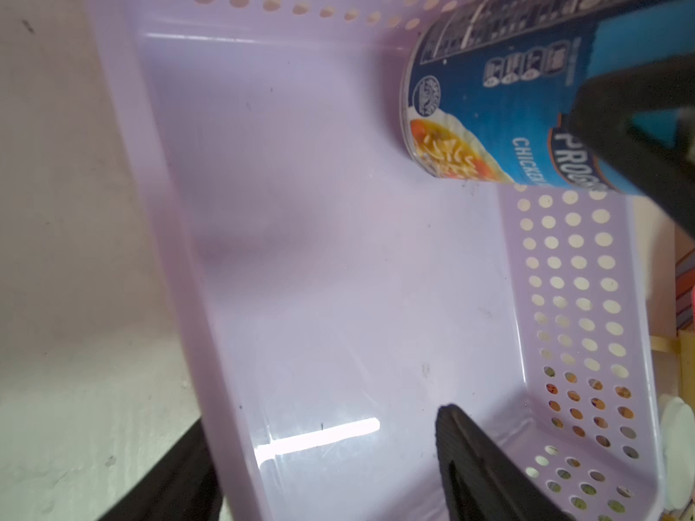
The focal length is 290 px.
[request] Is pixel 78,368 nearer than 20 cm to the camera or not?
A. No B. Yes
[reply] B
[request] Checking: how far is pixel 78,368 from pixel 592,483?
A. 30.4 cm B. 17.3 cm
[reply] A
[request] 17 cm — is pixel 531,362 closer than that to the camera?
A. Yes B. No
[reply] B
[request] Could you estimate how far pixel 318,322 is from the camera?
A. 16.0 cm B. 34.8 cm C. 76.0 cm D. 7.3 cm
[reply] A
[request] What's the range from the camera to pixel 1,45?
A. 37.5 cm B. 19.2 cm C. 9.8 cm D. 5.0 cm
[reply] C
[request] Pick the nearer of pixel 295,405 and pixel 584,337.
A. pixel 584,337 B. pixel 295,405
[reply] B
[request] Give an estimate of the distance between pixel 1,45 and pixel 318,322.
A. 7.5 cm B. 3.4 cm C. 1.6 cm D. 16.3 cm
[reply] D
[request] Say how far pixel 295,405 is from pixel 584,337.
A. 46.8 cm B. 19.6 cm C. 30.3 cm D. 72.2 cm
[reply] B
